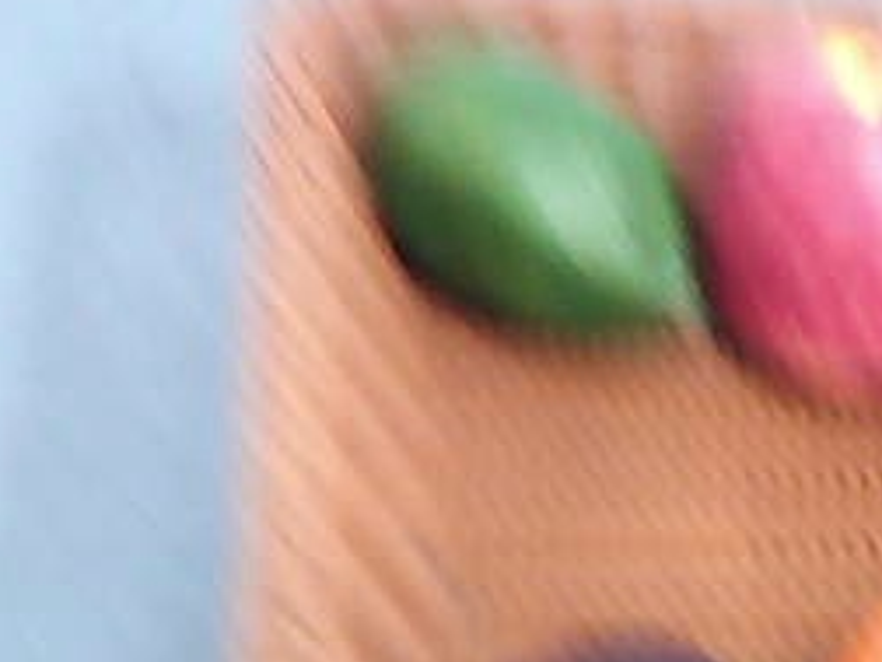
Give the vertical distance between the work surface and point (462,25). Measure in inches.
2.3 inches
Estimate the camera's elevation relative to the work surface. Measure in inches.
10.4 inches
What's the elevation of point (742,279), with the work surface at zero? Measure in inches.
1.8 inches
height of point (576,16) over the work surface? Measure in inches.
2.5 inches
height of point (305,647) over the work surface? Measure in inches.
2.6 inches
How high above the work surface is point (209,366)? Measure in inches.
0.0 inches
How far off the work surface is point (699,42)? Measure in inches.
2.3 inches
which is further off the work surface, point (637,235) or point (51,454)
point (637,235)
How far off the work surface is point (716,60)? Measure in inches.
2.1 inches
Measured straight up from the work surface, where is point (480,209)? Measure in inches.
2.1 inches
